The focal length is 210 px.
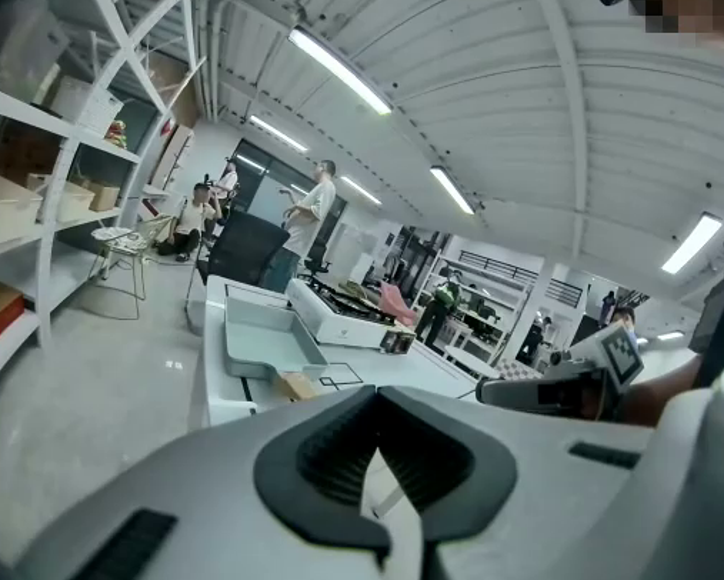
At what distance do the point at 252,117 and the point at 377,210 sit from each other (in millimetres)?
3308

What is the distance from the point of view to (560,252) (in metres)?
3.076

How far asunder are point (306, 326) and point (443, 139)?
3023 mm

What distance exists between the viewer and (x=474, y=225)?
4042 mm

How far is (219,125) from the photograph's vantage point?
3580mm

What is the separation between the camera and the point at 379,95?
65.09 inches

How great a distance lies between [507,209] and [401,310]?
2500 mm

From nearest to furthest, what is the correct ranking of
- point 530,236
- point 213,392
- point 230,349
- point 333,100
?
1. point 213,392
2. point 230,349
3. point 333,100
4. point 530,236

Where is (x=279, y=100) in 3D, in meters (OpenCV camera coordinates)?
(-1.437, -3.158, 2.806)

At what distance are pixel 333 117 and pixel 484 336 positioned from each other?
4.540m

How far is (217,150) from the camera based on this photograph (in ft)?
12.438

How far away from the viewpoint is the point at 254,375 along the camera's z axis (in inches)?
10.81

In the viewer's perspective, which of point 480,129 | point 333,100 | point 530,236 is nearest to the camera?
point 480,129

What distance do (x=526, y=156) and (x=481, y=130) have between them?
1.987 feet

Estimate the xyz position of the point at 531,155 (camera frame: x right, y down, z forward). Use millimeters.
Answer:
(1900, -1534, 1775)

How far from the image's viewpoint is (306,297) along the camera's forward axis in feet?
1.704

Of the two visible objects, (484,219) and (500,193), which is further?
(484,219)

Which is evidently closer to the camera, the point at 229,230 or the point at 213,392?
the point at 213,392

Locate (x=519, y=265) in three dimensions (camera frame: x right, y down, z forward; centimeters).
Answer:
(340.7, -53.9, 399.9)

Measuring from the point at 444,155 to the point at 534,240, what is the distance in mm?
2531

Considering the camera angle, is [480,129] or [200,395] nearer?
[200,395]

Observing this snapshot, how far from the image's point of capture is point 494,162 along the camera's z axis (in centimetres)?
226.0

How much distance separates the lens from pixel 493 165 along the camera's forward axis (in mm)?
2320
